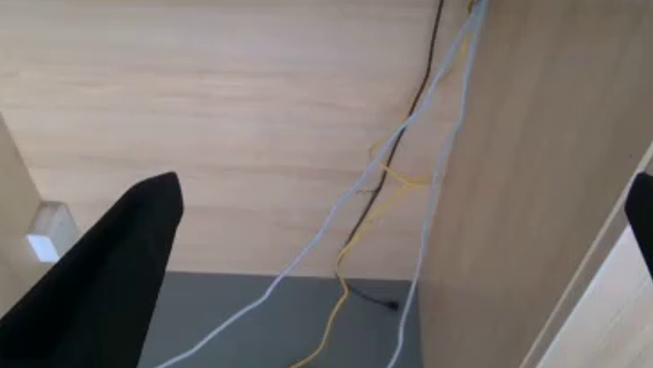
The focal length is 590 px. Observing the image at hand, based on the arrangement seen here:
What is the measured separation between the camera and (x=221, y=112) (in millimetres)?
1047

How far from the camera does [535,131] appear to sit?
2.078 feet

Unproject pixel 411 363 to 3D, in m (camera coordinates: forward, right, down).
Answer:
(1.225, 0.180, 0.371)

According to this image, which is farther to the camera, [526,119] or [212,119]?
[212,119]

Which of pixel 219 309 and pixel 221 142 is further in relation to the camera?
pixel 219 309

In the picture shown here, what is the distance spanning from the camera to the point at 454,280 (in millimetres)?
969

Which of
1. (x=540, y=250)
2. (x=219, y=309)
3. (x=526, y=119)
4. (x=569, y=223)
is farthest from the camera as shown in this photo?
(x=219, y=309)

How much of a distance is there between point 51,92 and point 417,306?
0.816 metres

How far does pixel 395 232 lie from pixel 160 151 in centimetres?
47.8

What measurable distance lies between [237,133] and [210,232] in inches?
11.27

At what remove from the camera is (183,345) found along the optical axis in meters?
1.258

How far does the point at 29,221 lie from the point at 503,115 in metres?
0.894

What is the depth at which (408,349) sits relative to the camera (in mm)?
1245

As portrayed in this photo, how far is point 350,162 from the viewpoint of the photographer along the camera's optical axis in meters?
1.099

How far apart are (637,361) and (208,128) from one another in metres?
0.769

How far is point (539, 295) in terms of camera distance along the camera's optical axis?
579 millimetres

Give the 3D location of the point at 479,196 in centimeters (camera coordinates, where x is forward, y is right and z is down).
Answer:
(83.8, 21.8, 1.8)

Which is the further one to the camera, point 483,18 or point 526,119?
point 483,18

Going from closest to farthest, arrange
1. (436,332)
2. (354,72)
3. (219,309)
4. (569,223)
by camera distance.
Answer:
(569,223) → (354,72) → (436,332) → (219,309)

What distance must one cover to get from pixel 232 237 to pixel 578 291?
35.02 inches

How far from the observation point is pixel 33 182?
1.187m

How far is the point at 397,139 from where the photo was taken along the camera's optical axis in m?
1.049

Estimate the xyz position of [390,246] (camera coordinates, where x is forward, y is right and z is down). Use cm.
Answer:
(125.8, 13.8, 13.3)
